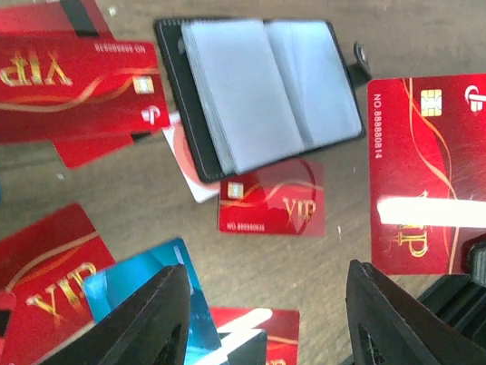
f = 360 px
Hand placement for shoving the blue VIP card at (109, 288) away from the gripper: right or left side of it, from the camera's view?
[1] right [2] left
Answer: 1
If the blue VIP card at (109, 288) swapped spots with whatever lies at the centre of the frame, would the blue VIP card at (109, 288) head right or left?
[1] left [2] right
Answer: 2
Going from the top of the image toward the bottom, which do you get to later: the red credit card at (52, 88) or the blue VIP card at (109, 288)?
[1] the red credit card [2] the blue VIP card
Answer: 2
